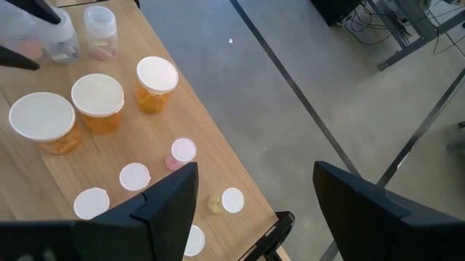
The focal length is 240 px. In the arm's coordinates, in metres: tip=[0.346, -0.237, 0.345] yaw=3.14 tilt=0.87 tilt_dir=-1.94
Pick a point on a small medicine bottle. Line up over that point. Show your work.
Small medicine bottle: at (99, 17)
Where the gripper would land: (179, 213)
Offset right in the picture ≈ -0.126 m
Offset up in the picture ≈ 0.205 m
Picture right, in the arm's axes = (cos(yaw), sin(yaw)) = (cos(3.14), sin(3.14)) = (-1.000, 0.002)
Picture up, in the arm's axes = (-sin(yaw), cos(yaw)) = (-0.002, -1.000)
Move = offset right × picture right + offset up × picture up = -0.126 × (-1.000, 0.002) + 0.205 × (-0.002, -1.000) = (0.126, -0.205) m
Goal = tip + move = (0.346, -0.237) + (0.126, -0.205) = (0.472, -0.442) m
Distance to move = √(0.126² + (-0.205)²) = 0.241 m
Lined up already (within 0.02 m)? 0.241 ≥ 0.02, so no
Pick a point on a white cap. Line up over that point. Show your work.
White cap: at (42, 116)
Where the gripper would land: (179, 213)
Offset right in the picture ≈ -0.139 m
Offset up in the picture ≈ 0.069 m
Picture right, in the arm's axes = (cos(yaw), sin(yaw)) = (cos(3.14), sin(3.14)) = (-1.000, 0.002)
Picture up, in the arm's axes = (-sin(yaw), cos(yaw)) = (-0.002, -1.000)
Move = offset right × picture right + offset up × picture up = -0.139 × (-1.000, 0.002) + 0.069 × (-0.002, -1.000) = (0.139, -0.069) m
Goal = tip + move = (0.346, -0.237) + (0.139, -0.069) = (0.485, -0.306) m
Distance to move = √(0.139² + (-0.069)²) = 0.155 m
Lined up already (within 0.02 m)? 0.155 ≥ 0.02, so no
